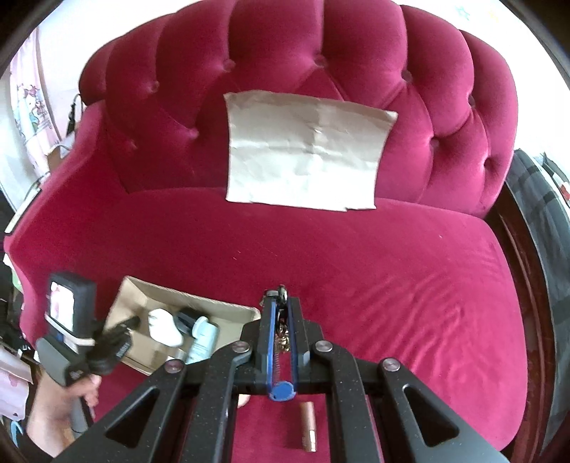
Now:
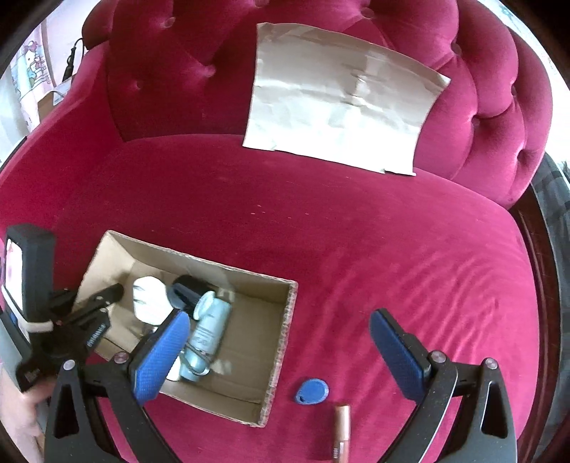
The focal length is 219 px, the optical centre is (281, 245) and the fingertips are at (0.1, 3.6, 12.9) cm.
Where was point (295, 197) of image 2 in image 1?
[267, 242]
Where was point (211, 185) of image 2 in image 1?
[201, 235]
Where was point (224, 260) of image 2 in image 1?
[214, 295]
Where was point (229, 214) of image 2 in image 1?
[216, 259]
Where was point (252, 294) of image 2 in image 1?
[233, 319]
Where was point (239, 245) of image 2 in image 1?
[224, 283]
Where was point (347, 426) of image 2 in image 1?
[312, 418]
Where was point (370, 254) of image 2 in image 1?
[328, 283]
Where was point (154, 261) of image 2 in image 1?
[162, 298]
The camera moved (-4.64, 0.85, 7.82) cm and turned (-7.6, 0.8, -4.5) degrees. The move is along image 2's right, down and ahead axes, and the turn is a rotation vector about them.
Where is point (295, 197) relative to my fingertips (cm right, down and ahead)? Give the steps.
Same point in image 1: (267, 242)
Lens distortion: small
Without the rotation = (267, 242) rotated by (7.6, -0.8, 4.5) degrees = (265, 212)
Parallax in x = 265 − 295 = -30 px
Pixels from centre = 265 − 281 = -16 px
Depth = (focal length × move right − pixels from centre × move ahead) ÷ parallax = (219 × (-4.64) − (-16) × 7.82) ÷ (-30) = (-1016.16 − (-125.12)) ÷ (-30) = -891.04 ÷ (-30) = 29.7 cm
Right of the camera = (x − centre x) × depth ÷ focal length = (295 − 281) × 29.7 ÷ 219 = 1.9 cm
Down from the camera = (y − centre y) × depth ÷ focal length = (197 − 245) × 29.7 ÷ 219 = -6.5 cm
Offset = (right, down, depth) − fingertips = (1.9, -6.5, 29.7) − (0.1, 3.6, 12.9) = (1.8, -10.1, 16.8) cm
Would the fingertips close on that exact spot? no
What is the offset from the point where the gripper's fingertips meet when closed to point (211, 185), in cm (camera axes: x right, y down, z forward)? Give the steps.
Same point in image 1: (201, 235)
Lens distortion: too large to triangulate
Depth by eye ≈ 30.8 cm
Right of the camera ≈ -10.5 cm
Down from the camera ≈ -8.9 cm
Offset = (right, down, depth) − fingertips = (-10.5, -8.9, 30.8) − (0.1, 3.6, 12.9) = (-10.6, -12.5, 17.9) cm
Would the fingertips close on that exact spot? no
